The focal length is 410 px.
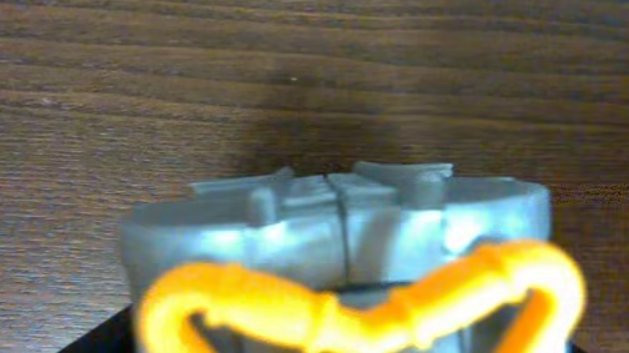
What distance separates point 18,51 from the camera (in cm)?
9.9

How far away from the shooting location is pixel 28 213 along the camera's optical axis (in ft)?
0.331

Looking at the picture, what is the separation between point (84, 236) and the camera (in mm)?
101

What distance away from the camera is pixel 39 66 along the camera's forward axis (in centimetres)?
9.9

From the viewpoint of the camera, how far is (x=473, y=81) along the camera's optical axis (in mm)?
99

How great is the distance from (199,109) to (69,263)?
5.0 cm

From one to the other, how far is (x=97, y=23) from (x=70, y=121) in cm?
2.5

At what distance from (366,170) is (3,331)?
9.9 centimetres

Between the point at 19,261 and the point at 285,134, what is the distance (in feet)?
0.240

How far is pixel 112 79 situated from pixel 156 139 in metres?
0.018

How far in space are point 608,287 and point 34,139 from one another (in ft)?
0.490

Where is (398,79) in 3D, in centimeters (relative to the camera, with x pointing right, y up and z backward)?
(2.1, 2.4, -9.9)

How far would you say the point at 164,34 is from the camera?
9.9 centimetres

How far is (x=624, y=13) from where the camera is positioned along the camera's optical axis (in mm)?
98

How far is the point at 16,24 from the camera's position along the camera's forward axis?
0.098 m

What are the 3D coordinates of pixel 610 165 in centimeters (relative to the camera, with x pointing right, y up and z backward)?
(7.5, 0.3, -10.0)

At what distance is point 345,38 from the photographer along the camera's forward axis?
9.9cm

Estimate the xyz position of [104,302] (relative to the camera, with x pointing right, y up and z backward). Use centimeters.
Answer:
(-5.2, -3.1, -10.2)
